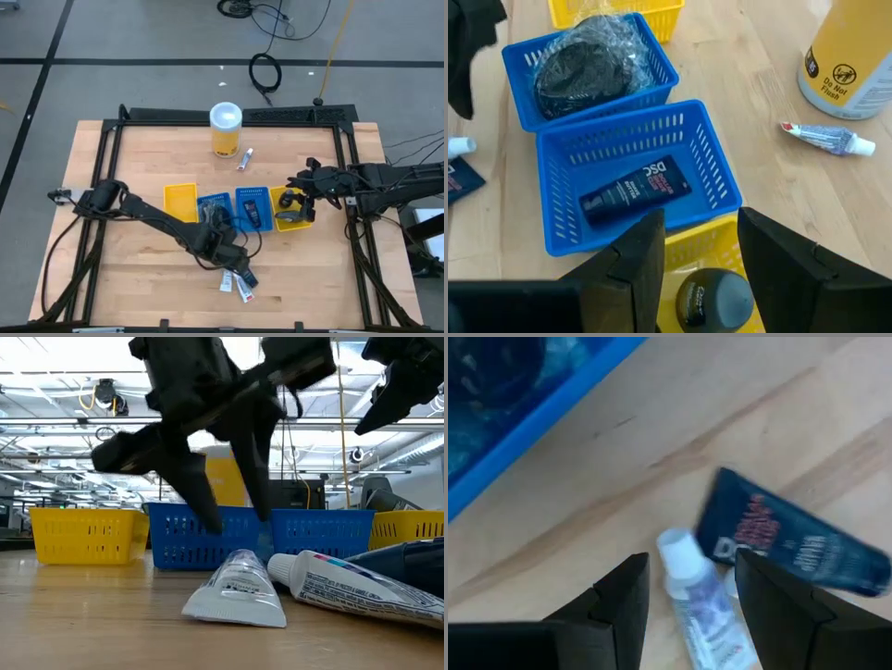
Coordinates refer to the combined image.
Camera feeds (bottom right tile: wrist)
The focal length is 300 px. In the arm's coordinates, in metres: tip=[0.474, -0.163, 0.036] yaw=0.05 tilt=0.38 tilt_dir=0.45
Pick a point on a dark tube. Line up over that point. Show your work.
Dark tube: pixel (799, 545)
Spot straight below the gripper: (672, 544)
Offset right in the picture ≈ 0.066 m
Offset up in the picture ≈ -0.006 m
Picture right, in the arm's axes = (cos(yaw), sin(yaw)) = (cos(0.05), sin(0.05)) = (0.999, 0.050)
Picture up, in the arm's axes = (-sin(yaw), cos(yaw)) = (-0.050, 0.999)
Move = offset right × picture right + offset up × picture up = 0.066 × (0.999, 0.050) + (-0.006) × (-0.050, 0.999) = (0.066, -0.003) m
Target = tip + move = (0.474, -0.163) + (0.066, -0.003) = (0.540, -0.166) m
Length of the move = √(0.066² + (-0.003)²) = 0.066 m
Lined up before moving (within 0.02 m)? 0.066 ≥ 0.02, so no
